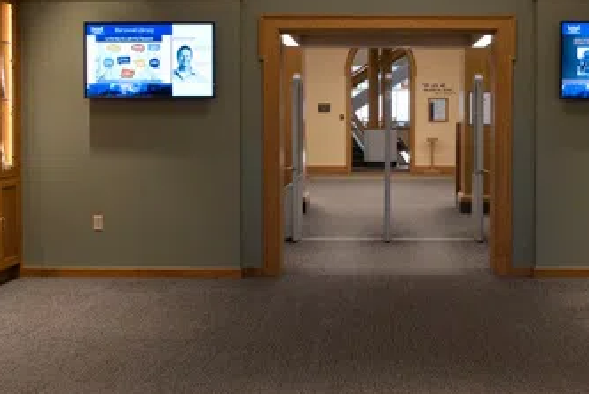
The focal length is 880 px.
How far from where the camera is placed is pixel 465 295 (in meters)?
6.60

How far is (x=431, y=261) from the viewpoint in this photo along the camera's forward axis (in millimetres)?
8189

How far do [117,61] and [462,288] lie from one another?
11.0 ft

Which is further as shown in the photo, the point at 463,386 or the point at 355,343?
the point at 355,343

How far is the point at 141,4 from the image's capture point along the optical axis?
24.3 feet

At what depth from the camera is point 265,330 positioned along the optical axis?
564cm

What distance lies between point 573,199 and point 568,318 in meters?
1.75

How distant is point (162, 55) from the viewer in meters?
7.33

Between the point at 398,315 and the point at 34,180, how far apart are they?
344 centimetres

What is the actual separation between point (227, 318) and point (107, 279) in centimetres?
187

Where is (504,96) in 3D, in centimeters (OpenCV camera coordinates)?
(179, -85, 726)

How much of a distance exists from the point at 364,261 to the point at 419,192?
7.26 meters

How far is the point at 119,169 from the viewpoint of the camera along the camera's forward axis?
7.55 m

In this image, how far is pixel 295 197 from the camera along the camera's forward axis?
9800 mm

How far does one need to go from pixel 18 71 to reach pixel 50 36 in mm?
395

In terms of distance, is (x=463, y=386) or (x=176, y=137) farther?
(x=176, y=137)

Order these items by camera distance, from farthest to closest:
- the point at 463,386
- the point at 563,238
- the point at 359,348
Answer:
the point at 563,238
the point at 359,348
the point at 463,386

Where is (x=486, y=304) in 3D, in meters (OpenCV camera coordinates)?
(1.39, 0.77, 6.26)

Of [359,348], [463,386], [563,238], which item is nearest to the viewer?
[463,386]

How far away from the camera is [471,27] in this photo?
729 centimetres

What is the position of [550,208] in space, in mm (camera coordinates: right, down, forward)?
(2168, 100, 7233)

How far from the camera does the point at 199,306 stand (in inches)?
253
